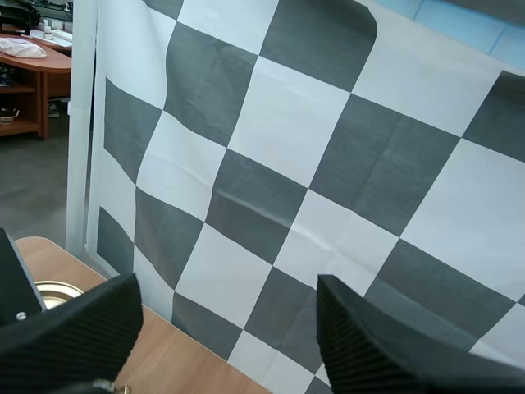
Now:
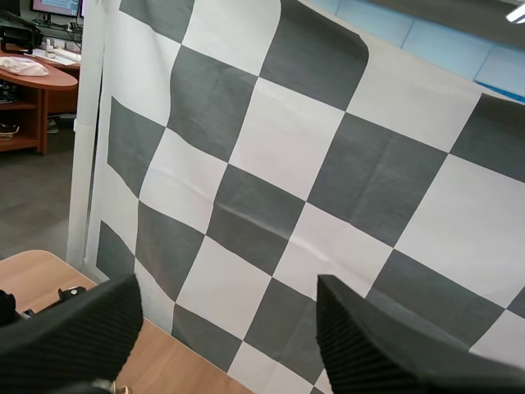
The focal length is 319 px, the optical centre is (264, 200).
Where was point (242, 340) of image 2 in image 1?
[242, 328]
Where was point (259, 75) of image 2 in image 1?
[259, 54]
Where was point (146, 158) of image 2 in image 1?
[142, 143]
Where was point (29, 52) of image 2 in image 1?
[27, 33]
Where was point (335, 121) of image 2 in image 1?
[339, 104]
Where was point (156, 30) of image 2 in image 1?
[150, 6]
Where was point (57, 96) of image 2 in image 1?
[56, 79]
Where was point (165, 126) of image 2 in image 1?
[161, 109]
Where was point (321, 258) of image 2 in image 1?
[324, 247]
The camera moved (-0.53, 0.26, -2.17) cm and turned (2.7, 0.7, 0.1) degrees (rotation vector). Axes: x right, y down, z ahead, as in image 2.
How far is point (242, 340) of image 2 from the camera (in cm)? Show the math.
Match in image 1: (242, 328)
Lens distortion: small
Without the rotation = (242, 328) rotated by (-2.7, -0.7, -0.1) degrees = (238, 346)
Disparity in y = 346 - 340 = 6 px, too small to triangulate
Estimated depth ≈ 62.3 cm
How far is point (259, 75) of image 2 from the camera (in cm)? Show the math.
Match in image 1: (259, 54)
Lens distortion: small
Without the rotation = (259, 54) rotated by (-2.7, -0.7, -0.1) degrees = (255, 72)
Disparity in x = 255 - 259 = -4 px, too small to triangulate
Estimated depth ≈ 50.9 cm
